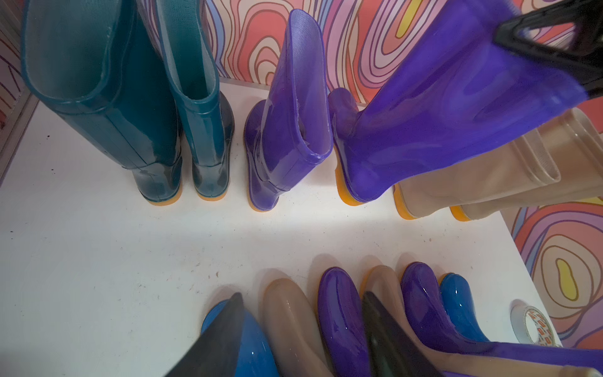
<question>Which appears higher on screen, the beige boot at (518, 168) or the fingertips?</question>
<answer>the beige boot at (518, 168)</answer>
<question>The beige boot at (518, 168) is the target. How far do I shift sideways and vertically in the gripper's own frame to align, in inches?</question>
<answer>12 in right, then 1 in down</answer>
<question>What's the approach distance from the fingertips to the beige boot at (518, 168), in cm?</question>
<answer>21 cm</answer>
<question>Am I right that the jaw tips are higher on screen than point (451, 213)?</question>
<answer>no</answer>
